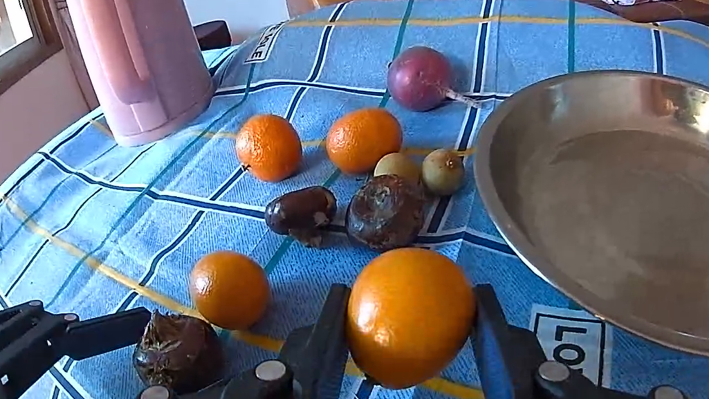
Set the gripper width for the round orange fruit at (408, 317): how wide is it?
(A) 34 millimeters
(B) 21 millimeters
(A) 34 millimeters
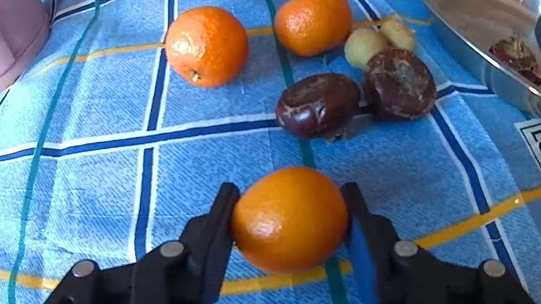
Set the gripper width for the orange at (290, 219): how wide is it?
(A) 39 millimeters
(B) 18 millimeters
(A) 39 millimeters
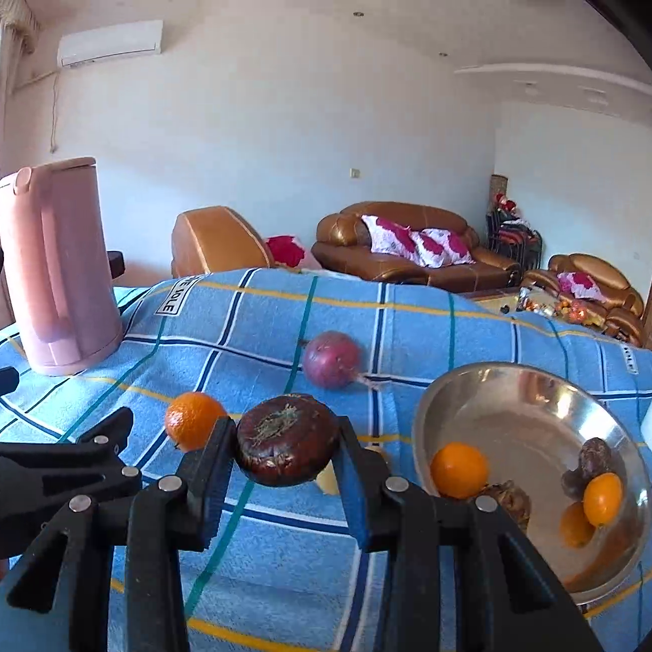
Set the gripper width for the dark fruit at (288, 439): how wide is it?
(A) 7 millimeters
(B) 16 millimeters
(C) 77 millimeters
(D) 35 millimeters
(D) 35 millimeters
